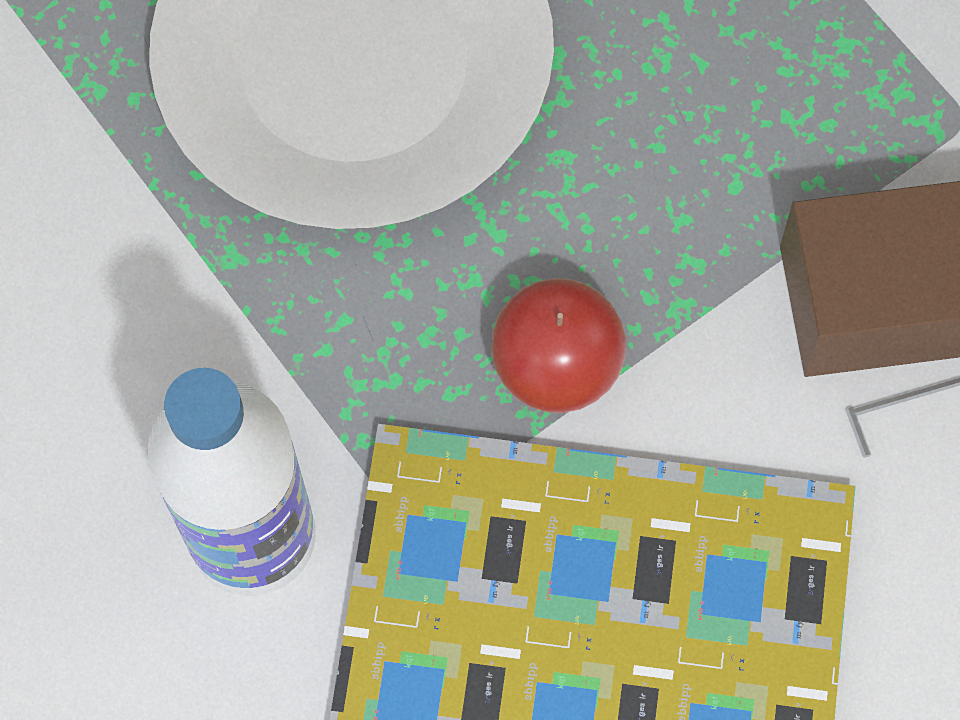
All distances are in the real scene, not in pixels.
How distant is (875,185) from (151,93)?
0.363 m

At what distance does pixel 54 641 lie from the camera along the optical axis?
1.074 metres

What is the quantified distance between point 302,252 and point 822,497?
0.912 ft

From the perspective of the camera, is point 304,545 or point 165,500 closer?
point 165,500

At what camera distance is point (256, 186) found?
113.3 cm

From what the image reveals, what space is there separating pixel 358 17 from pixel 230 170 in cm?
10.9

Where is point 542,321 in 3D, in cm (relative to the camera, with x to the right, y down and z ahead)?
(2.9, -1.8, 106.3)

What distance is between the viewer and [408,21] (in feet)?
3.861

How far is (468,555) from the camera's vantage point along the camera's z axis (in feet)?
3.520

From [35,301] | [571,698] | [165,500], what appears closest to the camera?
[165,500]

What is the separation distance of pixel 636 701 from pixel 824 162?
0.289 metres

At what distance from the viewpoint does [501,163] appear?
1.131 metres

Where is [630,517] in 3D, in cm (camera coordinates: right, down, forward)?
(7.0, 7.3, 107.8)

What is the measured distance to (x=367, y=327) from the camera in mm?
1125

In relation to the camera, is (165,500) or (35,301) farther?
(35,301)

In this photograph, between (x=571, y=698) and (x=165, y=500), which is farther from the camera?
(x=571, y=698)

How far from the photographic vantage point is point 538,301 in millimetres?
1069

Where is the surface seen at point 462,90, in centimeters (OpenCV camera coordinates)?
(-0.9, -13.4, 116.3)

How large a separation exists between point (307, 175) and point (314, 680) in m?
0.249

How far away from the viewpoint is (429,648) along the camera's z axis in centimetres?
105.8

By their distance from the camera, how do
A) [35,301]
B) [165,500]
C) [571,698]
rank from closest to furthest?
[165,500], [571,698], [35,301]

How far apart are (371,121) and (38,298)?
18.5cm

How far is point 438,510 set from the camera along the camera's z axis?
3.545ft
